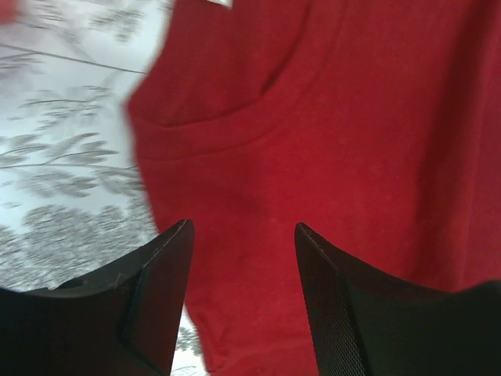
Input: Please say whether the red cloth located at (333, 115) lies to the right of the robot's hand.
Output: yep
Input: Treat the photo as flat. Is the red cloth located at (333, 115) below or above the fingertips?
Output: above
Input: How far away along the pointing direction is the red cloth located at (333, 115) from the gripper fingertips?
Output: around 7 centimetres
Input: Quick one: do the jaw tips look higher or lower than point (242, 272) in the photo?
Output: higher
